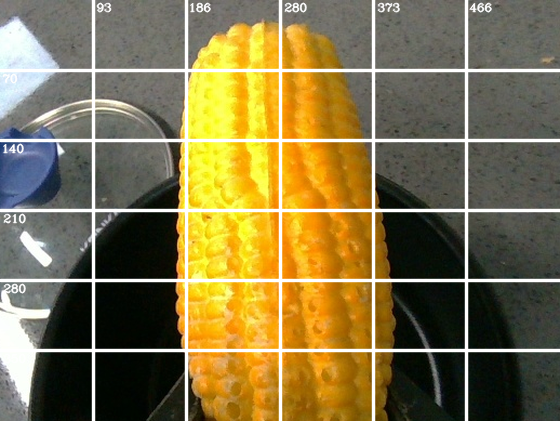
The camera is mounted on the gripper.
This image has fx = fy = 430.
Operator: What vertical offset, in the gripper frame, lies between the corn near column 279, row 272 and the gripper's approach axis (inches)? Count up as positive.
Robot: +1.2
